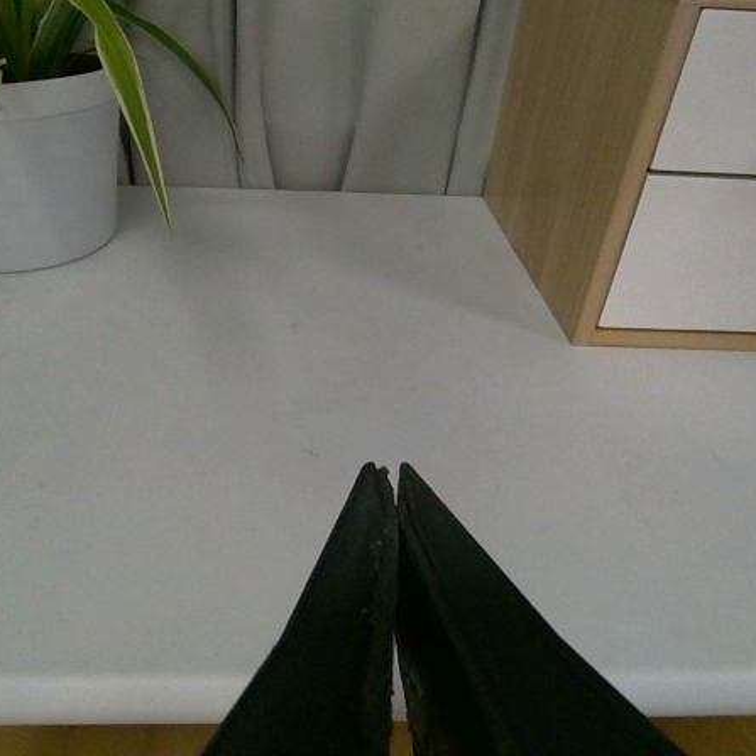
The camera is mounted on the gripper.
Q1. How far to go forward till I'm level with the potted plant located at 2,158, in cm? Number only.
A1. 35.5

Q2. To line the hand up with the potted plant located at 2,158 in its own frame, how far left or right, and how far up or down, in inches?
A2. left by 8.1 and down by 1.4

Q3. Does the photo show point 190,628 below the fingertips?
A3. yes

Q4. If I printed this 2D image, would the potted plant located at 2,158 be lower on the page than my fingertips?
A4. no

